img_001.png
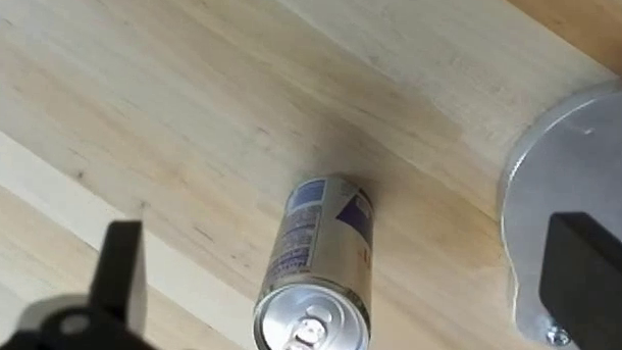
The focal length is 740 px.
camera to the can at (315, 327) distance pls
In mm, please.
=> About 334 millimetres
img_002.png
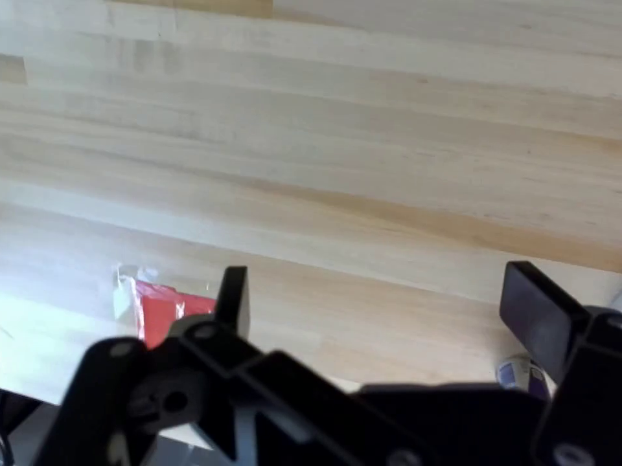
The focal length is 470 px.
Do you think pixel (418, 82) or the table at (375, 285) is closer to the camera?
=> Pixel (418, 82)
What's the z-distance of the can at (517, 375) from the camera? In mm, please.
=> About 548 millimetres
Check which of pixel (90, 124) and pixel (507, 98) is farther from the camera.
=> Pixel (90, 124)
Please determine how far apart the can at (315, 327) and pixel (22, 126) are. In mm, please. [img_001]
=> About 241 millimetres
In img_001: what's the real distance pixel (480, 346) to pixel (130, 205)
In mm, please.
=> About 235 millimetres
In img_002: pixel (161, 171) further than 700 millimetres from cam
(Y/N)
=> N
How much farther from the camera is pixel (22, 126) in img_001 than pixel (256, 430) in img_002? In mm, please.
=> 362 millimetres
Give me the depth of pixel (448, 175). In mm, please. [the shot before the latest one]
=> About 443 millimetres
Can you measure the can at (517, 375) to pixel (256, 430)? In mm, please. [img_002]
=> About 531 millimetres
